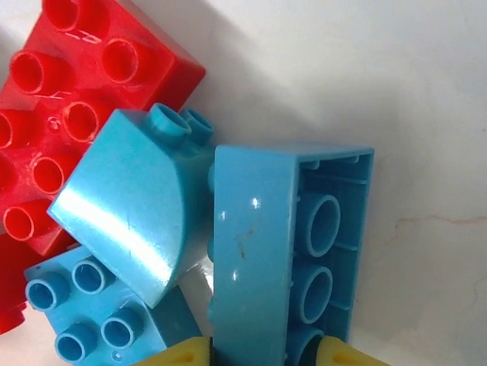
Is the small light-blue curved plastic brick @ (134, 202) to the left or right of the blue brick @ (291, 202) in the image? left
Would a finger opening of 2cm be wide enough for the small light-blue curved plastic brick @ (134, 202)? No
